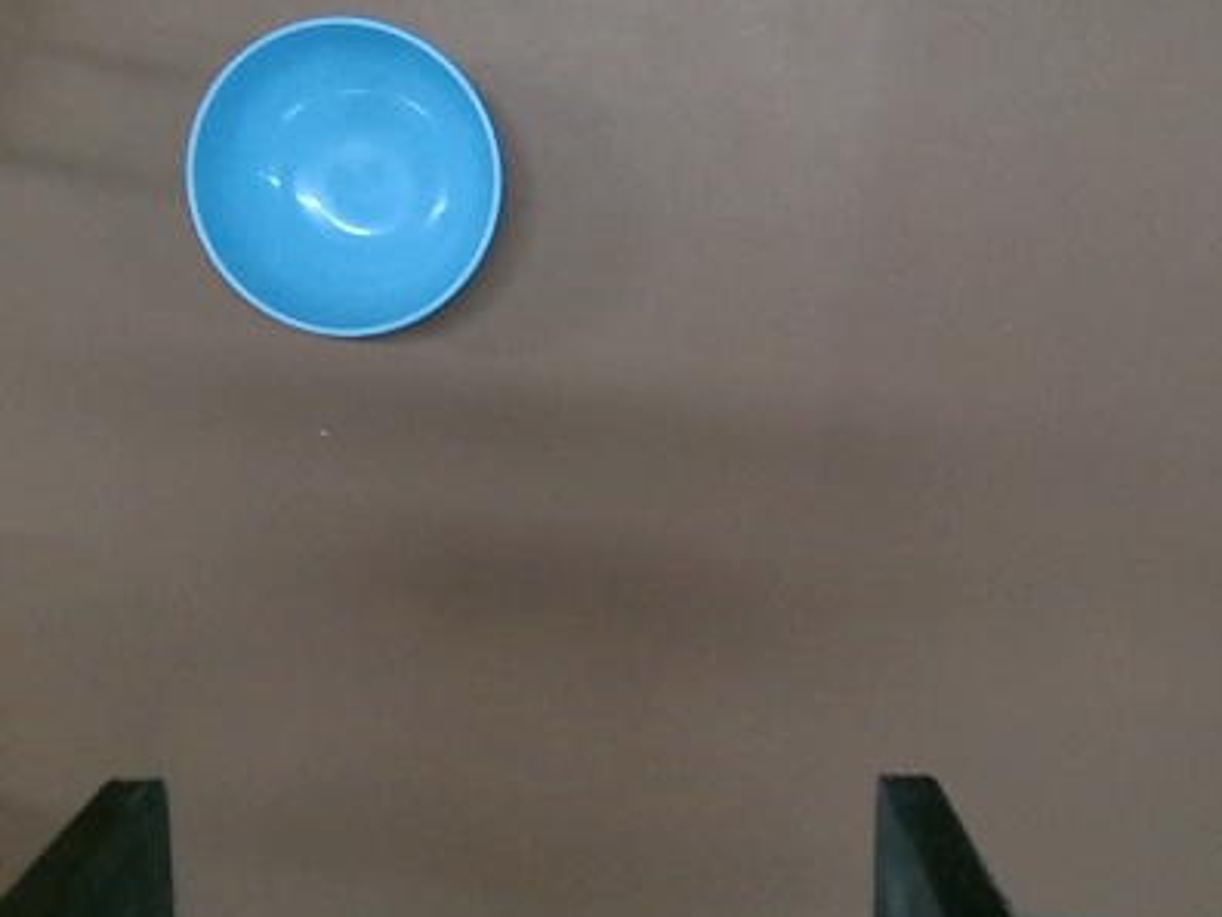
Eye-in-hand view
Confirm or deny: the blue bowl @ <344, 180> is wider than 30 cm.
no

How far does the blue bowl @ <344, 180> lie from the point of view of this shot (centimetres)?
The blue bowl @ <344, 180> sits about 54.4 cm away.

